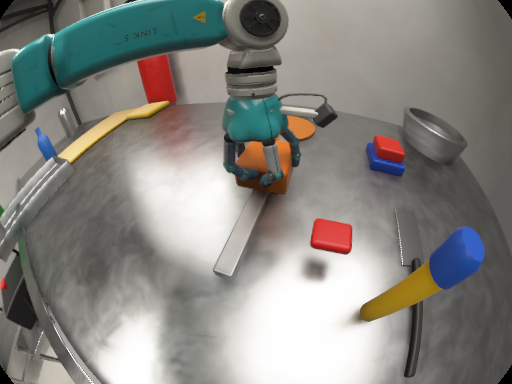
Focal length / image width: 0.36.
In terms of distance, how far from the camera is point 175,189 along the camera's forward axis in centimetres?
36.8

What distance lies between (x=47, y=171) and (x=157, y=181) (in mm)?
936

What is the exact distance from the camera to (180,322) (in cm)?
18.5

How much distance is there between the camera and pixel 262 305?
202 mm

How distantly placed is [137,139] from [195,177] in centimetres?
41.9

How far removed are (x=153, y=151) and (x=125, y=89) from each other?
1.21 metres

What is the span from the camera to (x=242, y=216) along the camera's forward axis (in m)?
0.28

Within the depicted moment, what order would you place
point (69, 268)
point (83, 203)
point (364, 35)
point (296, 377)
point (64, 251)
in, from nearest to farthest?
1. point (296, 377)
2. point (69, 268)
3. point (64, 251)
4. point (83, 203)
5. point (364, 35)

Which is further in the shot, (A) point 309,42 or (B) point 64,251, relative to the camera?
(A) point 309,42

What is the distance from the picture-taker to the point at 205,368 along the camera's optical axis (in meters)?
0.14

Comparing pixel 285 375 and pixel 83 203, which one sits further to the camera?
pixel 83 203

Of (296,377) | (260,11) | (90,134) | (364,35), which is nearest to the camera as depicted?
(260,11)

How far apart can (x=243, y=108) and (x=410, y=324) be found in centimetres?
35.2

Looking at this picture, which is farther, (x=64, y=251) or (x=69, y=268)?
(x=64, y=251)

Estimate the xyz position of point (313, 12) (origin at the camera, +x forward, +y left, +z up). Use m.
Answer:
(0.512, -0.250, 0.780)

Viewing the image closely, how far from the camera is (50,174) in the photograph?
537mm

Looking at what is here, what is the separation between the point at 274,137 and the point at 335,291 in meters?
0.21

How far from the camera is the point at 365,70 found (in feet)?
2.03

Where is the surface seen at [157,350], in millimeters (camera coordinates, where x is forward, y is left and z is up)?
(152, 126, -203)

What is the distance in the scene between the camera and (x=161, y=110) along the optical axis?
0.84 meters

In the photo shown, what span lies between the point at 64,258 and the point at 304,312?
490 mm

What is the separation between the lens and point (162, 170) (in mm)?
424

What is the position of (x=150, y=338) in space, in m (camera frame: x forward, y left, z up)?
(0.163, 0.139, -0.193)
